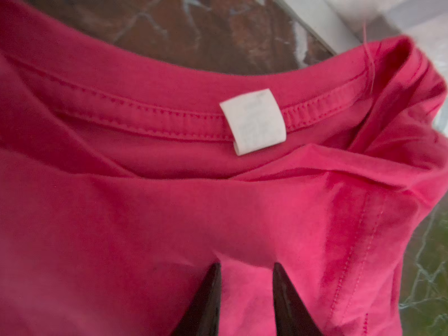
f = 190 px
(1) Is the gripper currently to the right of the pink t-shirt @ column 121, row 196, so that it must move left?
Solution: Yes
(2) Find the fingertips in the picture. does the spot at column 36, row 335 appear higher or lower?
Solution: Lower
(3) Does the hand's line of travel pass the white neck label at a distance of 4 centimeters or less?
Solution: No
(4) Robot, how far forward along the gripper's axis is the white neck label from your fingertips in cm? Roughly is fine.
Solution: 3 centimeters
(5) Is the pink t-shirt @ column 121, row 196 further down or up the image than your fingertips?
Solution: Up
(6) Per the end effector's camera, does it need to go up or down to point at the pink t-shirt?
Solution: Up
